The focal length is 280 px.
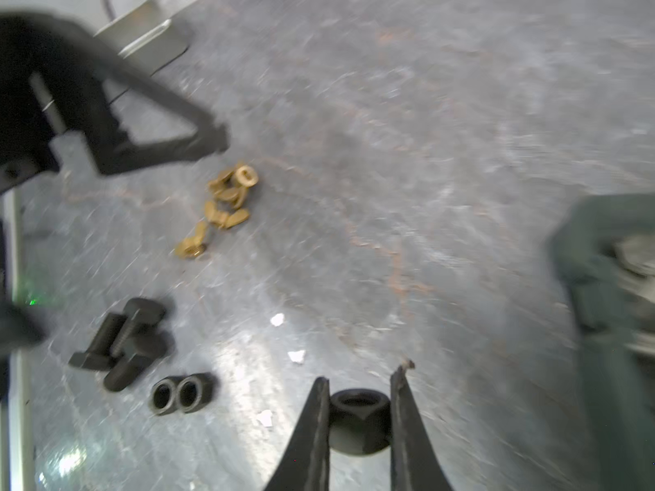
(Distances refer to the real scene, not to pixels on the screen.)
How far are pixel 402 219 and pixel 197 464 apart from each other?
0.215m

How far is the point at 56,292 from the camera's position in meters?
0.289

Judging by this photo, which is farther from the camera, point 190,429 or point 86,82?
point 190,429

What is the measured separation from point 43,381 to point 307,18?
0.434 metres

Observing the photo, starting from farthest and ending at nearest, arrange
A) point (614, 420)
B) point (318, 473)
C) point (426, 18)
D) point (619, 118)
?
point (426, 18), point (619, 118), point (614, 420), point (318, 473)

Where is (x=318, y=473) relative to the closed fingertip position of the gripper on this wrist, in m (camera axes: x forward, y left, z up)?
(-0.023, 0.012, -0.006)

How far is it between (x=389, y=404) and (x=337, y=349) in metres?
0.112

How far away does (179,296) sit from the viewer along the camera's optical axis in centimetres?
25.0

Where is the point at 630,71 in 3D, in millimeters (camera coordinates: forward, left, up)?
(206, -256, 137)

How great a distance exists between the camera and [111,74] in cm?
13.7

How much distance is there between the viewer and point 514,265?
181mm

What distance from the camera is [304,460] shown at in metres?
0.068

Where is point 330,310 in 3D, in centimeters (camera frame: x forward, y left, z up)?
(20.8, -0.4, -4.5)

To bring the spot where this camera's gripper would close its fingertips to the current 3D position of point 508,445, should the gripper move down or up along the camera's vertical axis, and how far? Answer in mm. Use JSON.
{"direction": "down", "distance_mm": 58}

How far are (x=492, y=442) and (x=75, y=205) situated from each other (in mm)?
434

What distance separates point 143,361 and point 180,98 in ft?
0.577

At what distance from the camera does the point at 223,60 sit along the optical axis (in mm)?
357

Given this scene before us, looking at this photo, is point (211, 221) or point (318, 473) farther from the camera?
point (211, 221)

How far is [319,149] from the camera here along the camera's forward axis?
0.265 meters

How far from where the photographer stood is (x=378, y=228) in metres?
0.220

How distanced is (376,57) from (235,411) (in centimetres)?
32.9

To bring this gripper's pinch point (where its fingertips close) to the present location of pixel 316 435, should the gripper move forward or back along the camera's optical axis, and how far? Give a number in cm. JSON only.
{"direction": "back", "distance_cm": 2.0}

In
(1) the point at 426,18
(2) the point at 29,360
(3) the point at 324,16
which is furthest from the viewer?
(3) the point at 324,16

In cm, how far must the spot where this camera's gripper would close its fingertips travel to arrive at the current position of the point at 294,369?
11.5

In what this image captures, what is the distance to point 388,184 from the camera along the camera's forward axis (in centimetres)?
23.1

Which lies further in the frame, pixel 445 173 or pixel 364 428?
pixel 445 173

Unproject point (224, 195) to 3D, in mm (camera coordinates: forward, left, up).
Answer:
(256, 89, 42)
